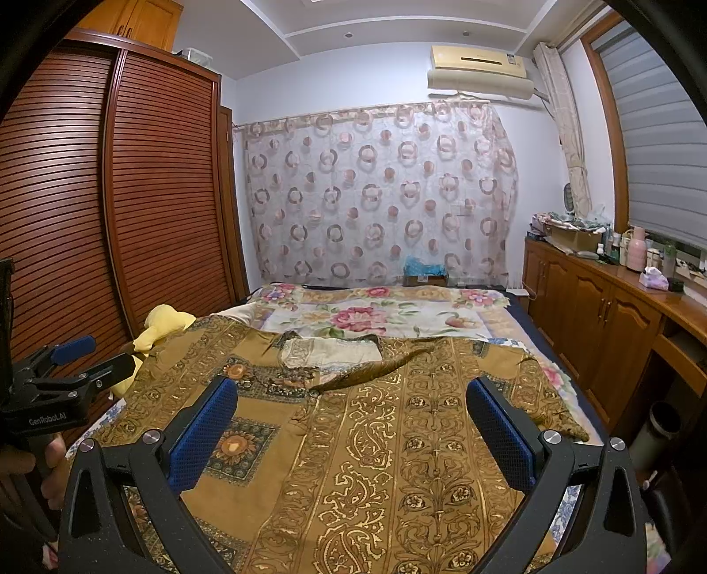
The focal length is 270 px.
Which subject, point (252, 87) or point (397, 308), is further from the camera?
point (252, 87)

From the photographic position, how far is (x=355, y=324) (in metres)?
1.18

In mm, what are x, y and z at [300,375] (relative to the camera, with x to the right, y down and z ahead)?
(-80, 113, 404)

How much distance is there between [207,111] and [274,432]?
1.51m

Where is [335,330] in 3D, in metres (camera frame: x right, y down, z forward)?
(-0.074, 0.117, 1.134)

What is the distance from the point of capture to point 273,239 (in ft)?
7.44

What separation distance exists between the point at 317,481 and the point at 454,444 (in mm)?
147

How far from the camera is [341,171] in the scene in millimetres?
1979

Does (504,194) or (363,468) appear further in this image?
(504,194)

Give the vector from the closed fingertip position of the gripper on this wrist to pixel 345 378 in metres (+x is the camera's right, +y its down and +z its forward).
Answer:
(-0.013, 0.072, 0.252)

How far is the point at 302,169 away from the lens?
79.42 inches

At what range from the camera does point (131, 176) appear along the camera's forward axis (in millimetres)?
705

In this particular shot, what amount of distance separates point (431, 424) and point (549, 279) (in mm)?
1757

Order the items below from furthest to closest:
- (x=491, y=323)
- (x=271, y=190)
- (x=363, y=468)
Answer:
(x=271, y=190) > (x=491, y=323) > (x=363, y=468)

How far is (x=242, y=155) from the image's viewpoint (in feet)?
6.64

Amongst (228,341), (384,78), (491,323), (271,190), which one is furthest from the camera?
(271,190)

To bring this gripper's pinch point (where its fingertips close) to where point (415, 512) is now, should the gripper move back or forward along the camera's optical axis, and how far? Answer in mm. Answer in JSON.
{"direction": "forward", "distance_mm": 55}

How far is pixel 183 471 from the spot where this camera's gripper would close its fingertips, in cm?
8.8

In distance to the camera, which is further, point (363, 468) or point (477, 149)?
point (477, 149)

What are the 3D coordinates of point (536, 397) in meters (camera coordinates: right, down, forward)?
(0.243, 0.128, 0.294)

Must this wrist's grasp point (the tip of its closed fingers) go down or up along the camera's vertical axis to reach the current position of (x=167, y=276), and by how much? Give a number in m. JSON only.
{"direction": "up", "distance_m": 0.140}

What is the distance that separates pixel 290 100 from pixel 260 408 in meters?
2.38

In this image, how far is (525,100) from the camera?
4.723ft

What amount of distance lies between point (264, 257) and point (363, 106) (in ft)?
5.01

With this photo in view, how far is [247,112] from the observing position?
1.89 m

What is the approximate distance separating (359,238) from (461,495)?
2.06 meters

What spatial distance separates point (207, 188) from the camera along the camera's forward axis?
1.17 m
